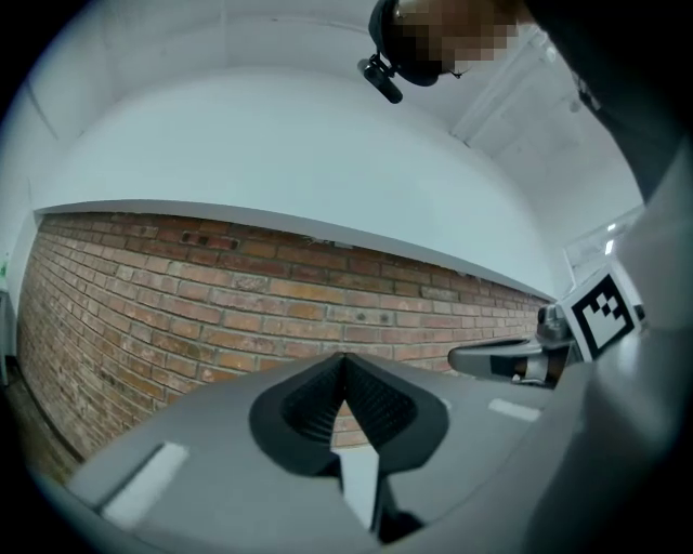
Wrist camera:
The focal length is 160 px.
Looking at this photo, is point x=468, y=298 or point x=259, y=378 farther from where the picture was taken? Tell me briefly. I think point x=468, y=298.
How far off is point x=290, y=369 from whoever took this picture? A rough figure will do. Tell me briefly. It's roughly 8 centimeters from the lens.
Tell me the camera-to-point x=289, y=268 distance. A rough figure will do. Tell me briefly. The depth is 50 centimeters.
